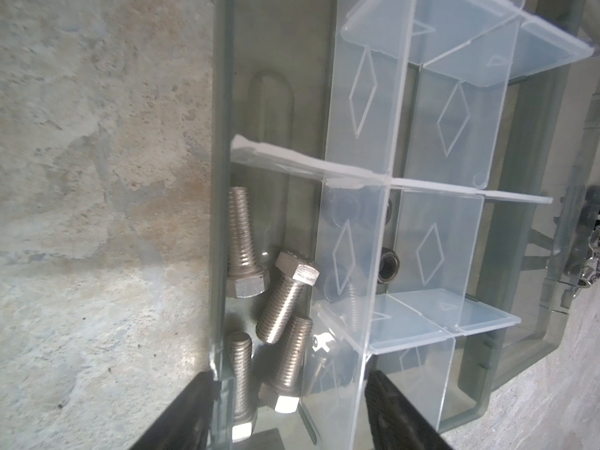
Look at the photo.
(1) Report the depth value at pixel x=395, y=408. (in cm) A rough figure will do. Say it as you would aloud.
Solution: Seven centimetres
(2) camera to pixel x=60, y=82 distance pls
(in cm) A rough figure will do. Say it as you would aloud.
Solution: Ten centimetres
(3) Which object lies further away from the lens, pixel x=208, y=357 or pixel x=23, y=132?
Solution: Pixel x=208, y=357
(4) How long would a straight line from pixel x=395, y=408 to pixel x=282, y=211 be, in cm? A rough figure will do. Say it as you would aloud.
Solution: Ten centimetres
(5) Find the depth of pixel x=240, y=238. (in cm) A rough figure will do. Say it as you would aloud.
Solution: Twelve centimetres
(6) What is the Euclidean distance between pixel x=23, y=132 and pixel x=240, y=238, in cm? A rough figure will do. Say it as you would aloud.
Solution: Nine centimetres
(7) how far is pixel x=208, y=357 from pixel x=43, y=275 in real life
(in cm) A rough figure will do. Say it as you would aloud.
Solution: Nine centimetres
